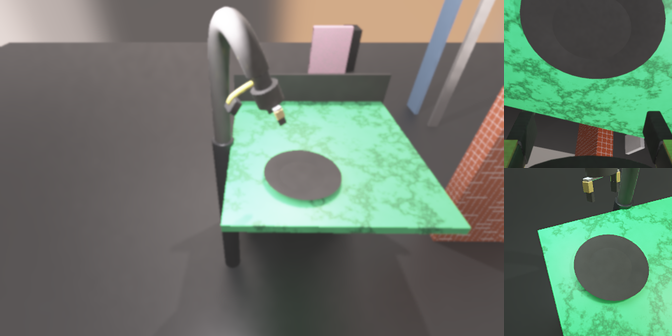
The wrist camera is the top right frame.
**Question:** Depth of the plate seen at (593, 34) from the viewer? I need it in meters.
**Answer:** The plate seen at (593, 34) sits about 0.343 meters away.

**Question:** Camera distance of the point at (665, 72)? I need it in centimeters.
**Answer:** 41.5 centimeters or so.

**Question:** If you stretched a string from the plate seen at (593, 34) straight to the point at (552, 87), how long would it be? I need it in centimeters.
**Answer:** roughly 24.5 centimeters

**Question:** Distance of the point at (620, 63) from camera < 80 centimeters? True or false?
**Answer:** true

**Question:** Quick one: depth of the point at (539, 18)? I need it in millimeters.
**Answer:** The camera is 320 millimeters from the point at (539, 18).

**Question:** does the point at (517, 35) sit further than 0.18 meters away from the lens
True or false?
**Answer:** true

